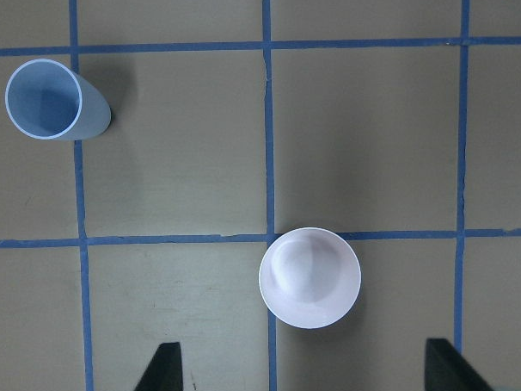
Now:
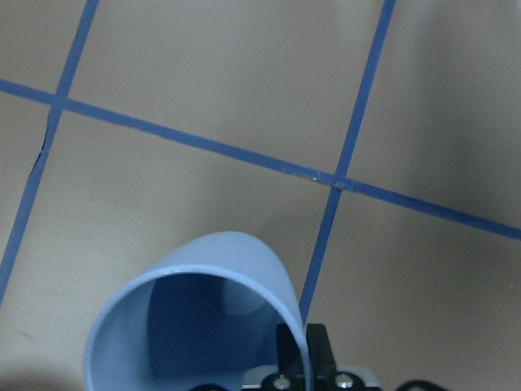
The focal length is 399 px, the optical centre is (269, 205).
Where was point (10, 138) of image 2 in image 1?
[247, 77]
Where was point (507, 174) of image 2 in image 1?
out of view
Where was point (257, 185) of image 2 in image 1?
[410, 60]
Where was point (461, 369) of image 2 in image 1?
out of view
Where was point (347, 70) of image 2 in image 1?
out of view
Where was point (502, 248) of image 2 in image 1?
out of view
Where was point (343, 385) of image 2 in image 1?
on the gripper
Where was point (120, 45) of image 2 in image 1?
out of view
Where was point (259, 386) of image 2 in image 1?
on the gripper
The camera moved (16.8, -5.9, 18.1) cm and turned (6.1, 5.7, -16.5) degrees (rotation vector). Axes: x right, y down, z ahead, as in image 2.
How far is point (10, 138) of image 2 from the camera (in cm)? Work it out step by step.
In image 1: (247, 77)
Lens distortion: small
Corrected for the turn = (247, 77) rotated by (-6.1, -5.7, 16.5) degrees = (239, 115)
Parallax in x = 239 − 10 = 229 px
Pixels from centre = 239 − 269 = -30 px
Depth = (focal length × move right − pixels from centre × move ahead) / parallax = (399 × 16.8 − (-30) × 18.1) / 229 = (6703.2 − (-543)) / 229 = 7246.2 / 229 = 31.6 cm
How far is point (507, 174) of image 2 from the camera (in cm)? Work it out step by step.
In image 1: out of view, so can't triangulate
Depth ≈ 36.0 cm
